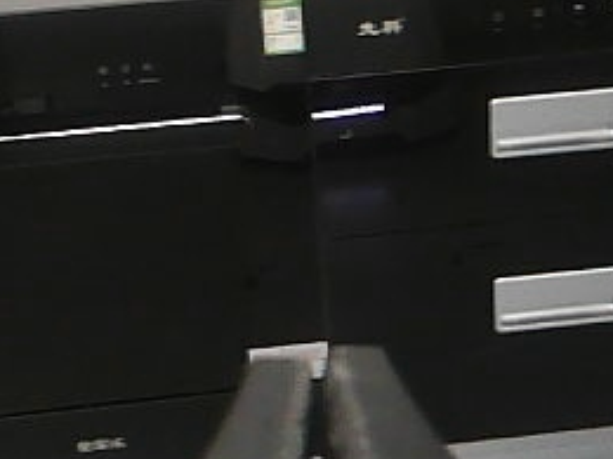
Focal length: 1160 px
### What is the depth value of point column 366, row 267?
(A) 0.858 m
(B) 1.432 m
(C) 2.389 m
(B) 1.432 m

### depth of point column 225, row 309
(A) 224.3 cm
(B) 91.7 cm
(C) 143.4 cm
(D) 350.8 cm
(C) 143.4 cm

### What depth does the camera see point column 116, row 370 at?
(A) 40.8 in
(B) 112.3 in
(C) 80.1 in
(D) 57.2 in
(D) 57.2 in

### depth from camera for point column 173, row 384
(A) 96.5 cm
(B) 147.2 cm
(B) 147.2 cm

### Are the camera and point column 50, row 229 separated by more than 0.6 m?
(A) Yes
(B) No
(A) Yes

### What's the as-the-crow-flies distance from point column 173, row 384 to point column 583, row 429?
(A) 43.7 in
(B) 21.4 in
(B) 21.4 in

